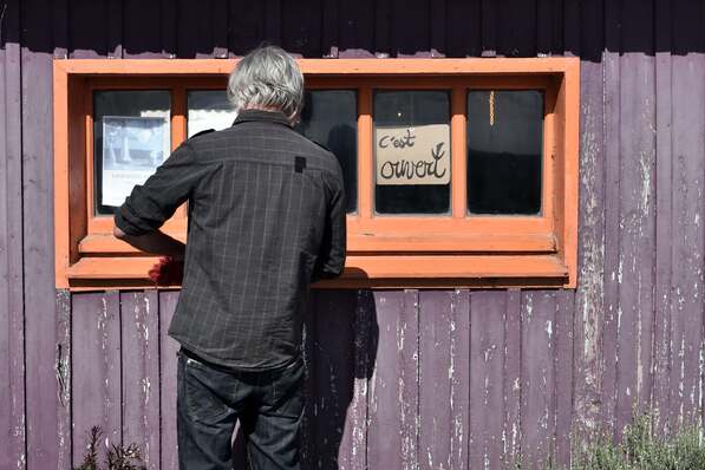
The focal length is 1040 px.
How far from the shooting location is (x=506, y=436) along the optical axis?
4721mm

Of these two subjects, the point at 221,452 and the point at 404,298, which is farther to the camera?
the point at 404,298

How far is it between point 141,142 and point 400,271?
1.33 m

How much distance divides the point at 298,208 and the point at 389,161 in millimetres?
1077

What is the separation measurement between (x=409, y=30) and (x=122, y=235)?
5.21ft

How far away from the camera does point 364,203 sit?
4.75 meters

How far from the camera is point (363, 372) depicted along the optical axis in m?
4.69

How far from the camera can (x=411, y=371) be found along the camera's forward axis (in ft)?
15.4

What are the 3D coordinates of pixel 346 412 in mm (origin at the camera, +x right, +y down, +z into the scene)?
(-27, 807, 4694)

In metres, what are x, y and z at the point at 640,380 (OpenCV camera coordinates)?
(1.31, 0.66, 4.73)

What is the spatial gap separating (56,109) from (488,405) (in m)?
2.34

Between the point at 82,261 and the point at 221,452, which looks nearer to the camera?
the point at 221,452

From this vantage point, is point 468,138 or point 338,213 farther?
point 468,138

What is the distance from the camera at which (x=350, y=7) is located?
15.2 feet

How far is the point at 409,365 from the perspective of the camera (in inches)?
185

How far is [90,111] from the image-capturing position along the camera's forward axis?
472 cm

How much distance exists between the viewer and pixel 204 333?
3.77 metres

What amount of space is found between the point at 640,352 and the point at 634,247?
1.57 feet

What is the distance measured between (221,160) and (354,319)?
123 cm

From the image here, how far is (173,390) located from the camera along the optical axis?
4647mm

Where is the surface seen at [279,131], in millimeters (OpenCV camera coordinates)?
(-272, -383, 3854)
